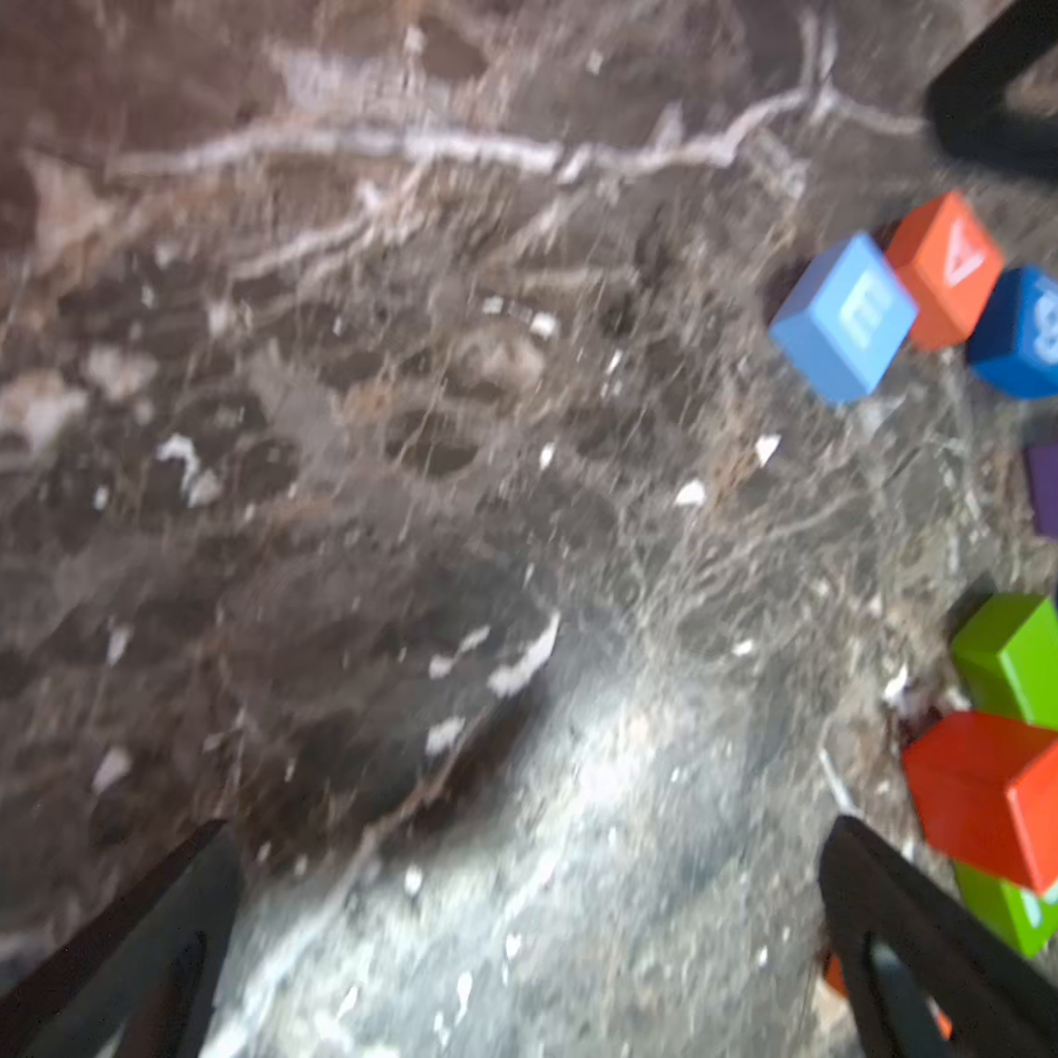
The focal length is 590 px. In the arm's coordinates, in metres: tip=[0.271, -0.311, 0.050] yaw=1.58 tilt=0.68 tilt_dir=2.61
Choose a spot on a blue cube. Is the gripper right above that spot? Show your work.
Blue cube: pixel (1021, 350)
Where the gripper would land: (467, 784)
Gap right in the image ≈ 0.169 m
Gap up in the image ≈ 0.104 m
Image right, in the arm's axes = (cos(yaw), sin(yaw)) = (cos(1.58), sin(1.58)) = (-0.009, 1.000)
Image up, in the arm's axes = (-sin(yaw), cos(yaw)) = (-1.000, -0.009)
Move = gap right × image right + gap up × image up = 0.169 × (-0.009, 1.000) + 0.104 × (-1.000, -0.009) = (-0.106, 0.168) m
Target = tip + move = (0.271, -0.311) + (-0.106, 0.168) = (0.165, -0.143) m
Distance to move = √((-0.106)² + 0.168²) = 0.199 m
Lined up (within 0.02 m)? 0.199 ≥ 0.02, so no
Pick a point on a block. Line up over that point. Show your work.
Block: pixel (845, 317)
Where the gripper would land: (467, 784)
Gap right in the image ≈ 0.096 m
Gap up in the image ≈ 0.104 m
Image right, in the arm's axes = (cos(yaw), sin(yaw)) = (cos(1.58), sin(1.58)) = (-0.009, 1.000)
Image up, in the arm's axes = (-sin(yaw), cos(yaw)) = (-1.000, -0.009)
Move = gap right × image right + gap up × image up = 0.096 × (-0.009, 1.000) + 0.104 × (-1.000, -0.009) = (-0.105, 0.095) m
Target = tip + move = (0.271, -0.311) + (-0.105, 0.095) = (0.166, -0.216) m
Distance to move = √((-0.105)² + 0.095²) = 0.142 m
Already lined up (within 0.02 m)? 0.142 ≥ 0.02, so no
